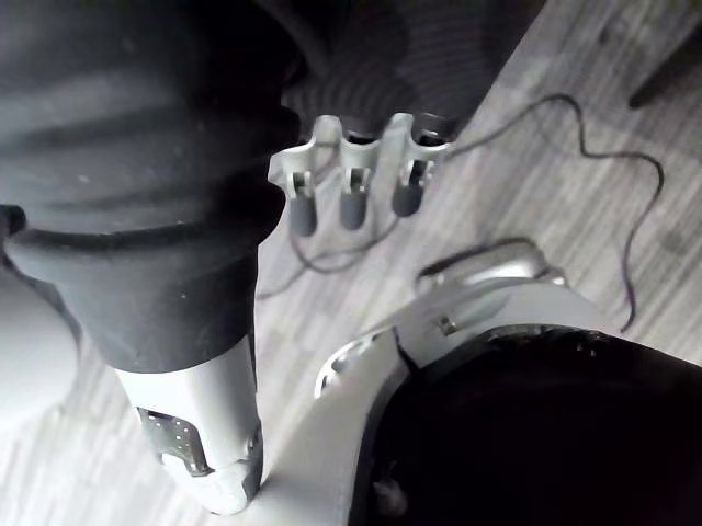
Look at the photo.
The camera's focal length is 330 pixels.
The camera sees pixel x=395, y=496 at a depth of 12.7 centimetres.
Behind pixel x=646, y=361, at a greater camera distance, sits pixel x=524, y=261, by 41.6 centimetres.
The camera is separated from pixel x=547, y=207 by 57.1 centimetres.
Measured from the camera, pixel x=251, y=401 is 8.6 centimetres away.
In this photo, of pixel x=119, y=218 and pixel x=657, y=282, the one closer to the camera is pixel x=119, y=218.
